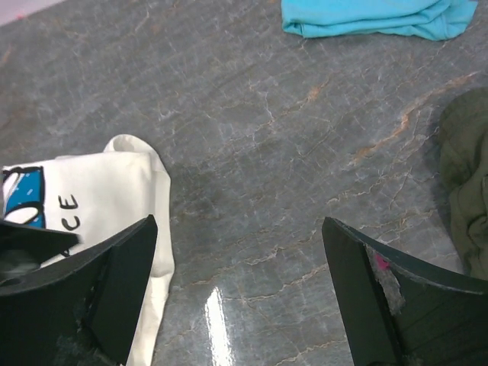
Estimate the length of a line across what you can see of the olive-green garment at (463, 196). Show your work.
True size ≈ 17.1 cm
Edge pixels: (463, 94), (463, 263)
Apparent size = 263 − 94 = 169 px
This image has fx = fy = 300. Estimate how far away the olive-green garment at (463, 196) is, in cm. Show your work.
Depth = focal length × true size / apparent size = 300 × 17.1 / 169 = 30.4 cm
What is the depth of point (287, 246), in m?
0.343
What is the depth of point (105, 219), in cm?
35.4
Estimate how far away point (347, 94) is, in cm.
37.2
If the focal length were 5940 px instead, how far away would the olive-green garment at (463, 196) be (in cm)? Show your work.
Depth = focal length × true size / apparent size = 5940 × 17.1 / 169 = 601.0 cm
